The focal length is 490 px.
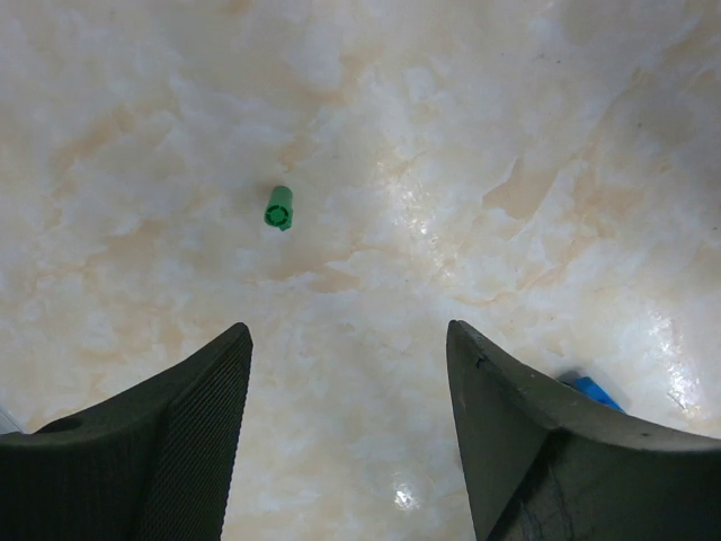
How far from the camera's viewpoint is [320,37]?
22.9 cm

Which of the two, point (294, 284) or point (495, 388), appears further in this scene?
point (294, 284)

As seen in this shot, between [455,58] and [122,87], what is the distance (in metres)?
0.162

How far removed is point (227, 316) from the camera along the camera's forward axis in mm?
277

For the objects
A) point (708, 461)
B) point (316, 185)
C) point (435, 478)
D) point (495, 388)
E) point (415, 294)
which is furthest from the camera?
point (435, 478)

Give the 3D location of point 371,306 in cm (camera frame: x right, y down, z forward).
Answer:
(0.6, 2.0, 28.2)

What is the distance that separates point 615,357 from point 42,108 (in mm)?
351

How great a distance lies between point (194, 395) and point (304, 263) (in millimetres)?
179

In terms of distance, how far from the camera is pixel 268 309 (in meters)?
0.278

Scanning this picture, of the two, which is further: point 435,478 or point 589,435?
point 435,478

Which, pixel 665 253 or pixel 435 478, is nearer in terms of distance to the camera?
pixel 665 253

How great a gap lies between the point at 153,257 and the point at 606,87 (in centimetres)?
25.3

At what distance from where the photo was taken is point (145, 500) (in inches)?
2.94

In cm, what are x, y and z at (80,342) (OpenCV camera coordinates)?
(-16.2, 4.1, 27.6)

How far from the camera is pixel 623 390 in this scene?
0.317m

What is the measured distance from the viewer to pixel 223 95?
235mm

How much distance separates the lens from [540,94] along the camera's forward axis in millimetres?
247

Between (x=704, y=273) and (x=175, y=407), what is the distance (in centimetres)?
31.5

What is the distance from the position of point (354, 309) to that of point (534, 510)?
0.672 ft

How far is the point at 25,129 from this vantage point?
0.233 m

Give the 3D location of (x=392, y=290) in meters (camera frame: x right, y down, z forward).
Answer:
(0.018, 0.011, 0.279)

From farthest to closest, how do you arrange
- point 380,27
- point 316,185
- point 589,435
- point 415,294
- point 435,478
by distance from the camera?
point 435,478 > point 415,294 > point 316,185 > point 380,27 > point 589,435

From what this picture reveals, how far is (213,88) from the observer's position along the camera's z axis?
233mm
